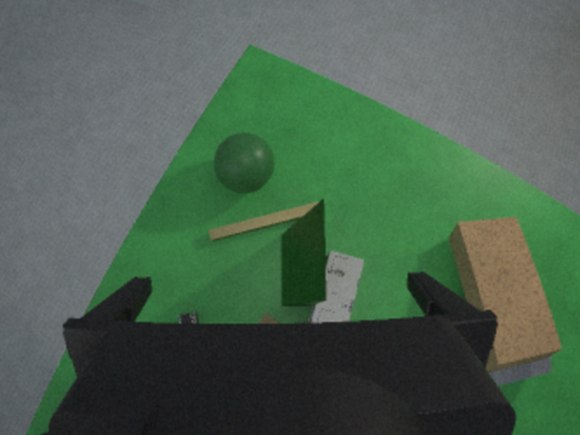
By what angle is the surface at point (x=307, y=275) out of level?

approx. 78 degrees

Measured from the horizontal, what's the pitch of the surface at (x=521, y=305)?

approx. 20 degrees

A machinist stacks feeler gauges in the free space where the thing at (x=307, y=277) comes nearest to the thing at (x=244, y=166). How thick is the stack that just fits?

approx. 5.3 cm

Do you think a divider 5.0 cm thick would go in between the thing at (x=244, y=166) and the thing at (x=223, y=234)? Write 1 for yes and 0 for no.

0

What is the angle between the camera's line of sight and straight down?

approx. 13 degrees

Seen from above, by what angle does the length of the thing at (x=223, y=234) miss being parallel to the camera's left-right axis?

approx. 15 degrees

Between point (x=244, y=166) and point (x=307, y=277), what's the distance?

approx. 13.6 cm

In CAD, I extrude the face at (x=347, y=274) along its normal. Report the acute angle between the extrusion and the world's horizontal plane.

approx. 90 degrees

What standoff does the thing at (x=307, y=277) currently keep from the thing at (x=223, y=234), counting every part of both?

approx. 1.2 cm

